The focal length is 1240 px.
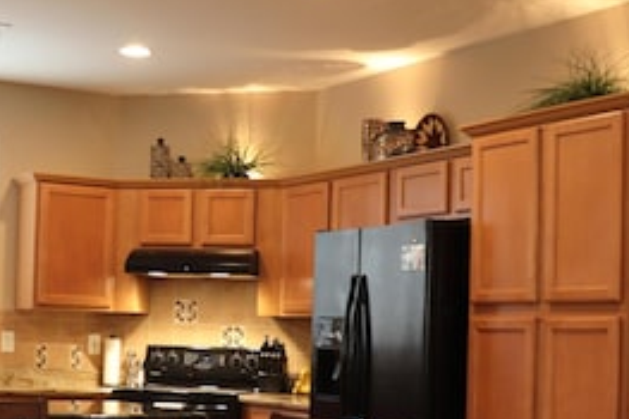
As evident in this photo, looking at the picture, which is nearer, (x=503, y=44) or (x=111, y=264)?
(x=503, y=44)

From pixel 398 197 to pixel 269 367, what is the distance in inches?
61.9

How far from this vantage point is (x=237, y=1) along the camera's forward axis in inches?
232

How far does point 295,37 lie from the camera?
6.55 metres

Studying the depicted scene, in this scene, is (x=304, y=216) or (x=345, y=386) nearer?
(x=345, y=386)

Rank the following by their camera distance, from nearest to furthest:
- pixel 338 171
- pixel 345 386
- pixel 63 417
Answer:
1. pixel 63 417
2. pixel 345 386
3. pixel 338 171

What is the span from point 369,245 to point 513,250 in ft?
2.93

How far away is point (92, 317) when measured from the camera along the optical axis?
26.1 ft

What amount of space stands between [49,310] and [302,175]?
1844 millimetres

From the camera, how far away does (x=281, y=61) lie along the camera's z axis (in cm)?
710

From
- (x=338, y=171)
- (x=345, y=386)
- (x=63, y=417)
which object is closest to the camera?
(x=63, y=417)

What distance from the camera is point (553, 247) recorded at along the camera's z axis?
5.17 metres

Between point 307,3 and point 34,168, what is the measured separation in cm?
273

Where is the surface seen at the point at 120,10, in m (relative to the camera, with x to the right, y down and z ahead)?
(-0.95, -0.97, 6.07)

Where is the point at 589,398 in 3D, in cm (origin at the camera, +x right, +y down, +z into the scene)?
(107, 74, 496)

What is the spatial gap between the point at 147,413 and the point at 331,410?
1472 mm

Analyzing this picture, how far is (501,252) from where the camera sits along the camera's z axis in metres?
5.41

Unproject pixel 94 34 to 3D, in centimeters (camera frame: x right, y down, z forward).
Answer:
(-116, -92, 654)

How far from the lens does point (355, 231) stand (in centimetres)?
621

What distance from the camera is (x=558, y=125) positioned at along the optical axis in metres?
5.22

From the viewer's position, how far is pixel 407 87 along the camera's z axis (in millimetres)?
7131

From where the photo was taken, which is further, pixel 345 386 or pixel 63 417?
pixel 345 386

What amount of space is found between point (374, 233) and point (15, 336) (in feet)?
9.33
